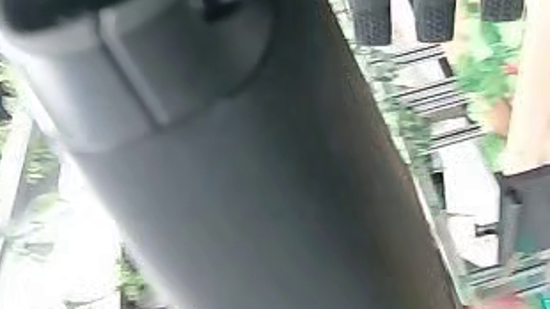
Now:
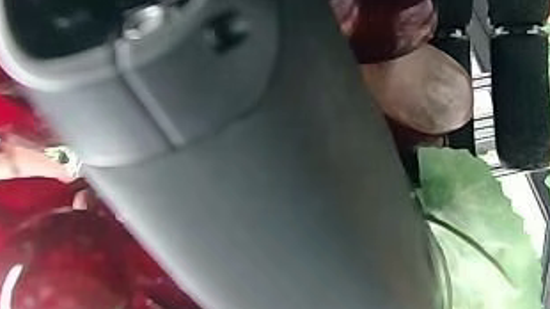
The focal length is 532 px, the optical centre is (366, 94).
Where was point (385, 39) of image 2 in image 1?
out of view
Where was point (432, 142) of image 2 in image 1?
hidden
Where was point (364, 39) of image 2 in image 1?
out of view
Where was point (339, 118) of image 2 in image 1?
on the gripper
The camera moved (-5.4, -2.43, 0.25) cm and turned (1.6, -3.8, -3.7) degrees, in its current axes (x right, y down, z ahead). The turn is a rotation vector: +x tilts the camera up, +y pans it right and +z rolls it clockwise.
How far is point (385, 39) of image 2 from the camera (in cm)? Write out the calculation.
Match in image 1: out of view, so can't triangulate
Depth ≈ 11.4 cm
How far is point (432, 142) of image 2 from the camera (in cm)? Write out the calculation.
Match in image 1: hidden, so can't triangulate
Depth ≈ 11.8 cm
